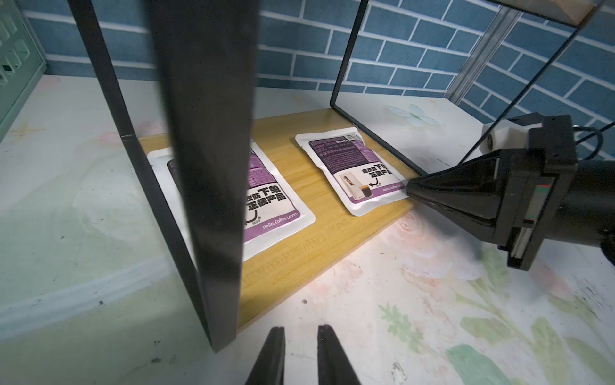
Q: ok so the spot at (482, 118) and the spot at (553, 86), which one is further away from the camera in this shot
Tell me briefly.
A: It would be the spot at (482, 118).
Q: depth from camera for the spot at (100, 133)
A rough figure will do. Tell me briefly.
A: 8 inches or so.
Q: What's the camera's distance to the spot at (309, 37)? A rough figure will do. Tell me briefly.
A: Depth: 15 inches.
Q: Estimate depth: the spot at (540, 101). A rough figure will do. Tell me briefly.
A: Approximately 18 inches.
